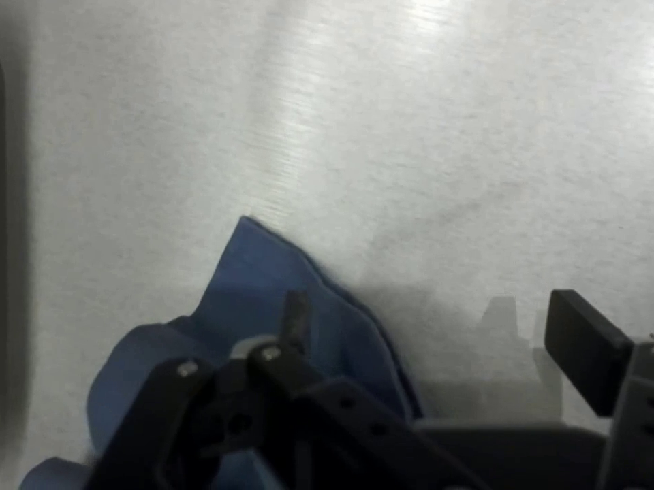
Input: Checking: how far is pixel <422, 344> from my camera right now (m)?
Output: 0.202 m
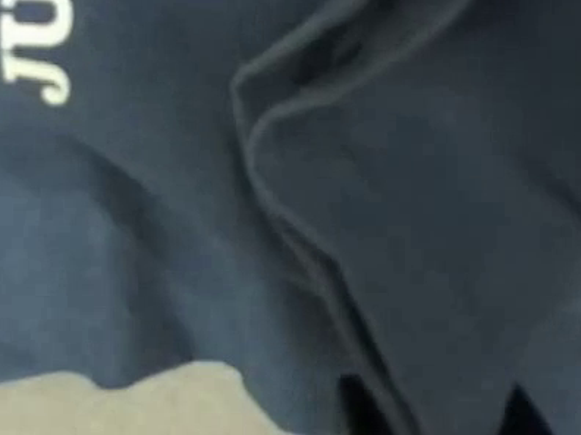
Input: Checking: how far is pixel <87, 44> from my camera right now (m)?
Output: 0.155 m
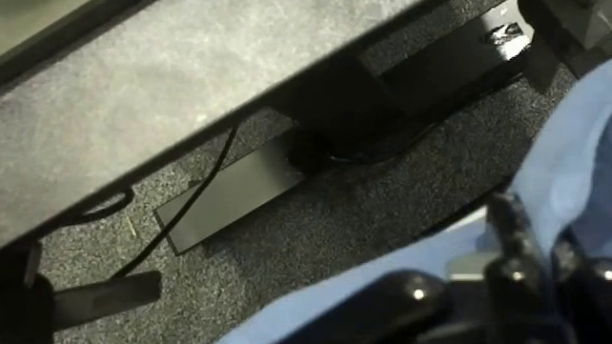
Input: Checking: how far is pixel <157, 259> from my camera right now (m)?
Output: 1.028 m
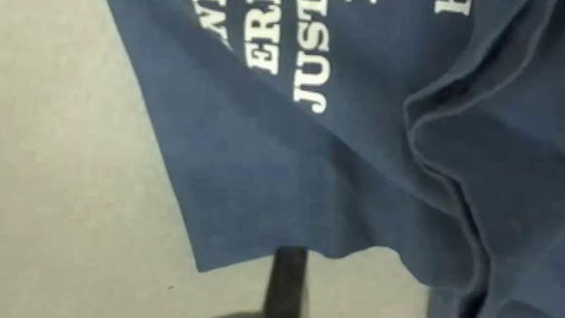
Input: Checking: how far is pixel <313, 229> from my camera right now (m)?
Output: 0.250 m
